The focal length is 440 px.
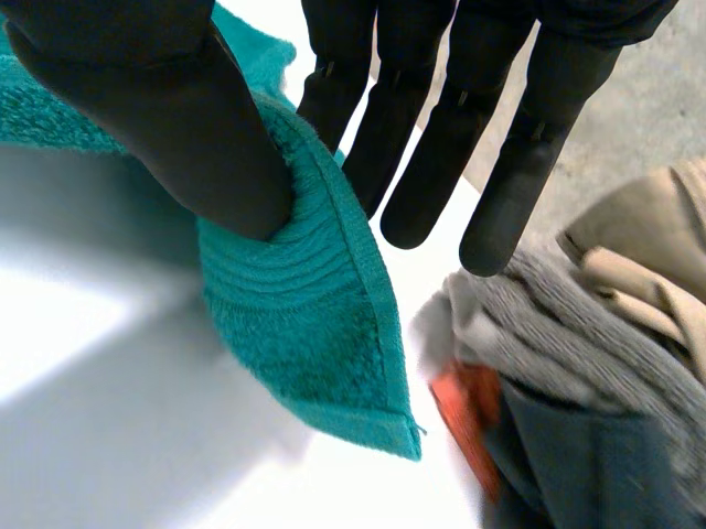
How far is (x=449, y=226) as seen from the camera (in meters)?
0.491

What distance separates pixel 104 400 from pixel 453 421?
0.209m

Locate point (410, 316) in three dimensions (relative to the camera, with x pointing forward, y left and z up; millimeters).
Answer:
(338, -48, -43)

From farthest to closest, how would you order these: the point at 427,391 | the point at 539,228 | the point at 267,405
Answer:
the point at 539,228, the point at 427,391, the point at 267,405

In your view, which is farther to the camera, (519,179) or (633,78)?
(633,78)

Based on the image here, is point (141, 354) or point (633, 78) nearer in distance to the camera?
point (141, 354)

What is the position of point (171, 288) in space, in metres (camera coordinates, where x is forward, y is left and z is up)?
(0.210, 0.086, -0.013)

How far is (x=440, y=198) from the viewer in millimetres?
135

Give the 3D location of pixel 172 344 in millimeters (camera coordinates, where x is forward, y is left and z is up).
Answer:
(194, 79, -37)

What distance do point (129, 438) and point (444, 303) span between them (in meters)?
0.270

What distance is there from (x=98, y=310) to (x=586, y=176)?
0.602 m

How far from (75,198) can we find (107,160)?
31 millimetres

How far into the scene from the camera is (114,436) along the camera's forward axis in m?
0.165

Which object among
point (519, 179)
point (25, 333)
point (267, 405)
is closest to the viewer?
point (519, 179)

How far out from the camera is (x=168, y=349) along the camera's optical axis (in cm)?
19.2

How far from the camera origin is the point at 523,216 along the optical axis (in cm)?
12.4

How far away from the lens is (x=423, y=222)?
0.136 metres

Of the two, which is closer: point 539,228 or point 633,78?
point 633,78

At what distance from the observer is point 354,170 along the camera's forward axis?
0.139 m

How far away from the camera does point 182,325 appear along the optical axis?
201 mm

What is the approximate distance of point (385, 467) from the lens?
0.757 ft

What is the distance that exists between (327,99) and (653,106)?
562 millimetres

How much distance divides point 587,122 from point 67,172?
58.6 centimetres
